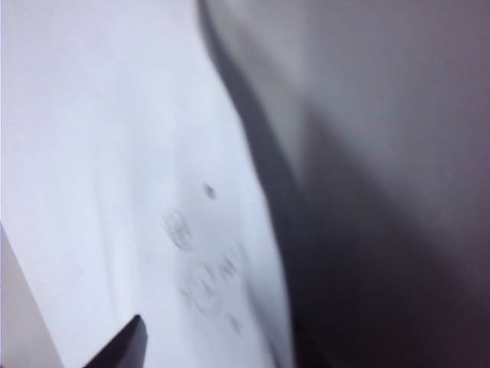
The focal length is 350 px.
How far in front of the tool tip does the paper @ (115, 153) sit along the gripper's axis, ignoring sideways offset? That'd be 57 millimeters.
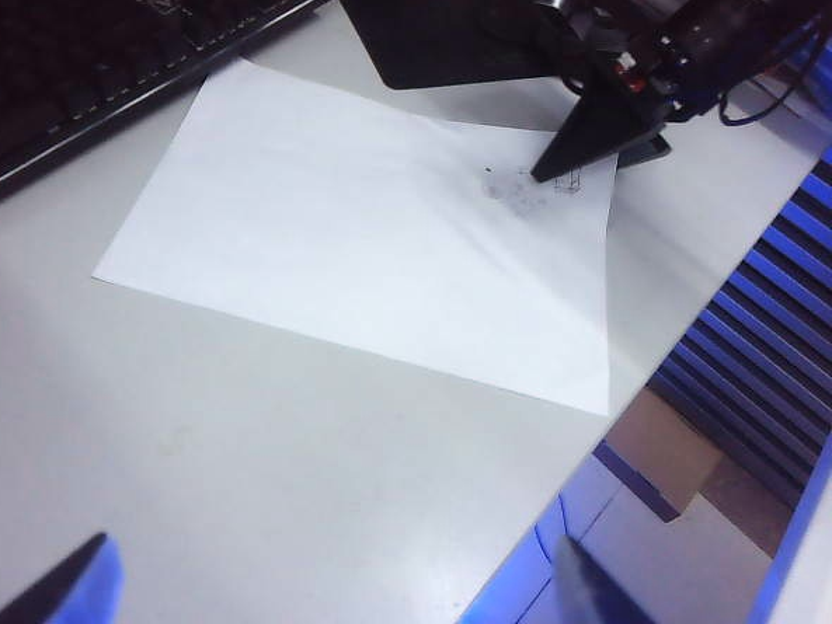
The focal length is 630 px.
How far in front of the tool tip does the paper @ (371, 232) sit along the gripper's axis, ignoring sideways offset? That'd be 304 millimeters.
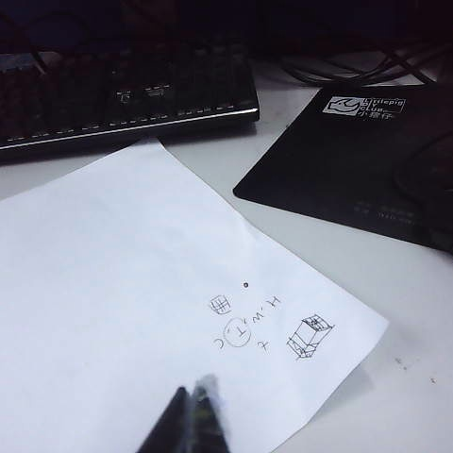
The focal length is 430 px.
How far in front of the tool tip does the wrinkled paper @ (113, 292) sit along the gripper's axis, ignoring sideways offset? That'd be 149 millimeters.
